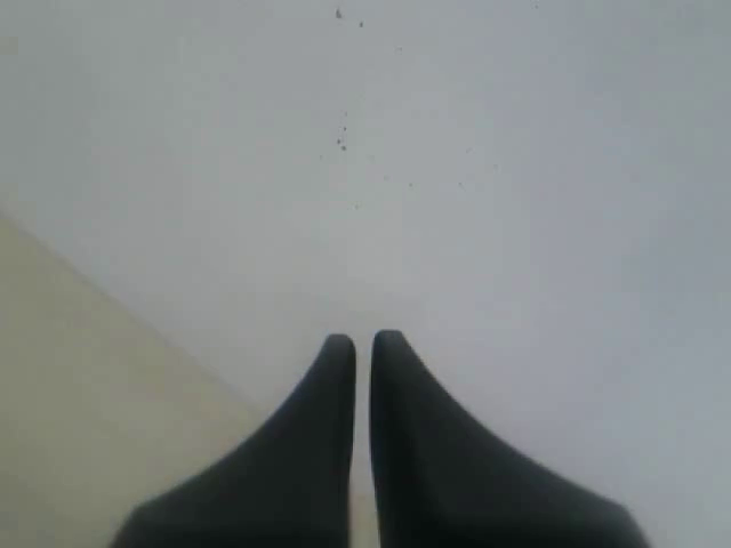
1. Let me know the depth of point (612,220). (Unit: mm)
720 mm
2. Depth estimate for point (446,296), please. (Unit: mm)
720 mm
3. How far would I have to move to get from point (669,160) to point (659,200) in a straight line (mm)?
51 mm
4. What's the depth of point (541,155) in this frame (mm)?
691 mm
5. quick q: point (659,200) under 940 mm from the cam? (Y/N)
Y
